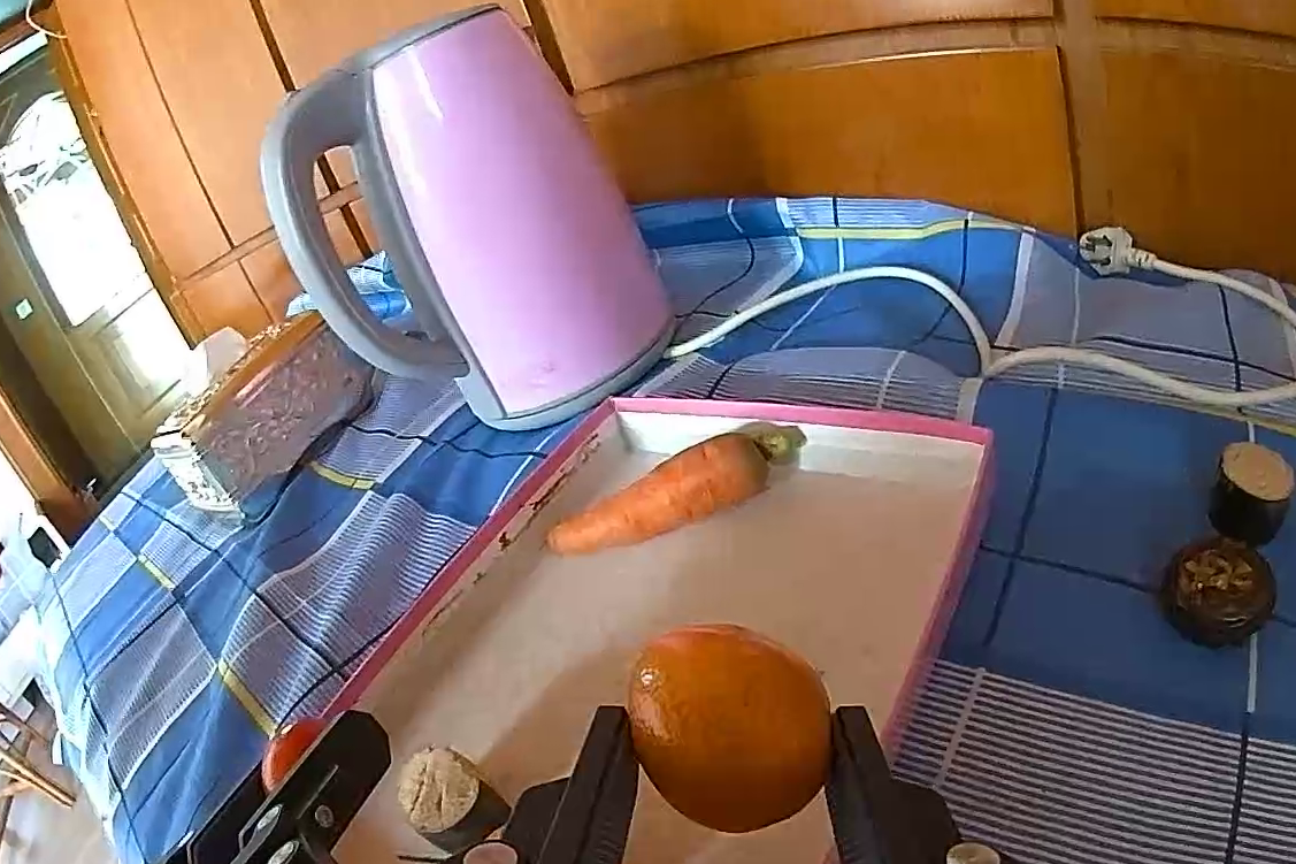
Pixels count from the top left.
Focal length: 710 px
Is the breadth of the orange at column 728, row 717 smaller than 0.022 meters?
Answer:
No
